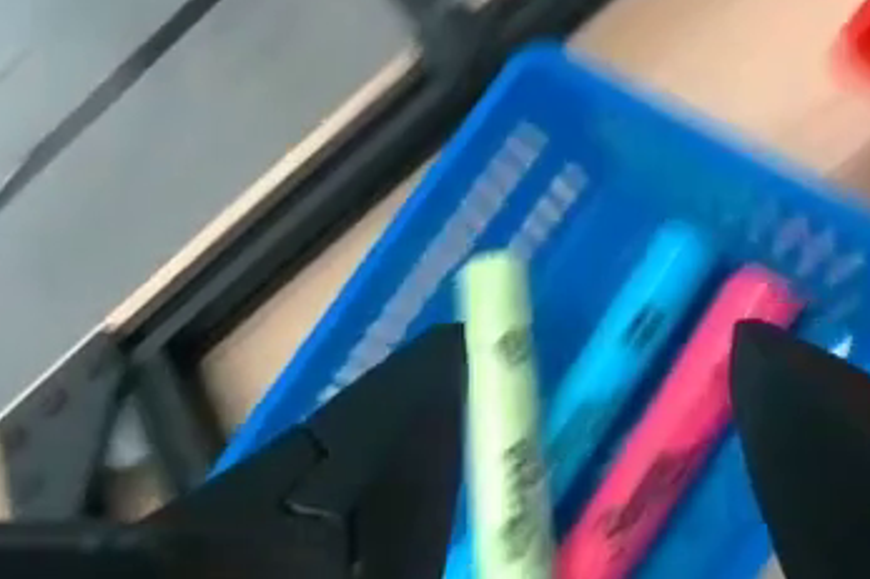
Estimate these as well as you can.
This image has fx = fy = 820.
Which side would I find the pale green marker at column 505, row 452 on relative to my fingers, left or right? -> left
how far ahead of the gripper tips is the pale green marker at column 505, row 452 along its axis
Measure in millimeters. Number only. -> 67
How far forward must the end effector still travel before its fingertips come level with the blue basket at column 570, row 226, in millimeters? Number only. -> 121
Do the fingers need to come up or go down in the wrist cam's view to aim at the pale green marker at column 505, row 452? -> down
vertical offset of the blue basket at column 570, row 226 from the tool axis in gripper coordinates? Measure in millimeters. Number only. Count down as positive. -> 25
